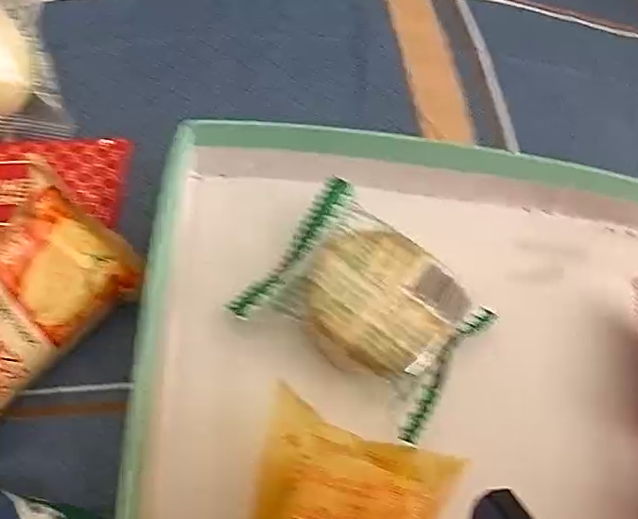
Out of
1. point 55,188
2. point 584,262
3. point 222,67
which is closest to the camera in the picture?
point 55,188

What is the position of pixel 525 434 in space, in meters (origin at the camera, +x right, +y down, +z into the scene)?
(0.078, 0.062, 0.199)

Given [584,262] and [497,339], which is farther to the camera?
[584,262]

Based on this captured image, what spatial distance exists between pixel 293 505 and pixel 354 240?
0.310 ft

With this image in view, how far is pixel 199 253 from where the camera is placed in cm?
21.4

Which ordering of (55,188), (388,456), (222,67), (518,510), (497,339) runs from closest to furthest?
(518,510)
(388,456)
(55,188)
(497,339)
(222,67)

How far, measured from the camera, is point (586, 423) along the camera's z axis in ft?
0.670

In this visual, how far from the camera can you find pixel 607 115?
292mm

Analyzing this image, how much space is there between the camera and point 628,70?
320 millimetres

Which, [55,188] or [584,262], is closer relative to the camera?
[55,188]

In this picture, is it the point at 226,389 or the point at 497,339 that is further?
the point at 497,339

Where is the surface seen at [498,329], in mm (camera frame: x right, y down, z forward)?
(70, 26, 218)

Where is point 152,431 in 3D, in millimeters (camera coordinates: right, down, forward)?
(-51, 53, 169)

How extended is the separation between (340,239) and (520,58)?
0.598 ft

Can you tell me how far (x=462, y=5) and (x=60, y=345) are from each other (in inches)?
11.20

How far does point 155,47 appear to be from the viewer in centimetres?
26.6

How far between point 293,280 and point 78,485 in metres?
0.101

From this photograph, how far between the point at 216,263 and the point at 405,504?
4.42 inches

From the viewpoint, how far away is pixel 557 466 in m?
0.194

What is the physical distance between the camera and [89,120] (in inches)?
9.43

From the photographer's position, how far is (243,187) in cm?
23.1

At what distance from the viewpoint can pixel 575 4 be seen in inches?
13.67
